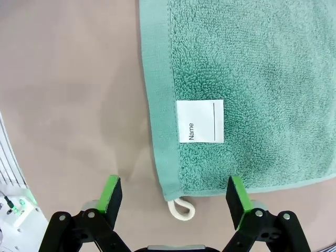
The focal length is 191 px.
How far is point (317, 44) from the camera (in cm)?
10.2
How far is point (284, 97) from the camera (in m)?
0.121
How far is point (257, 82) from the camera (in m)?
0.117
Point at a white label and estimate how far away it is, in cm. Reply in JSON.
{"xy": [200, 121], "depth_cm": 13.0}
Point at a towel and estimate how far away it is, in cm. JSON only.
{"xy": [246, 78], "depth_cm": 11.7}
